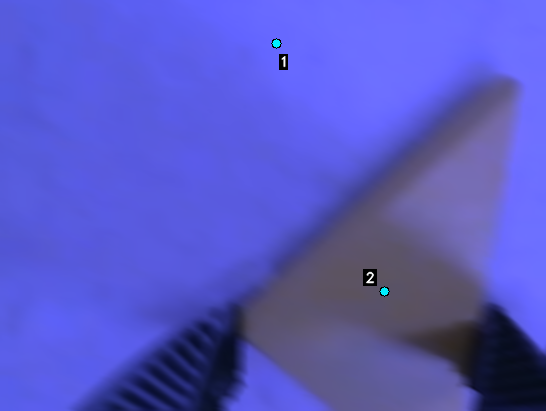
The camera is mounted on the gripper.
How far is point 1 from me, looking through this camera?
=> ~4.0 inches
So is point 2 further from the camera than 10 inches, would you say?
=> No
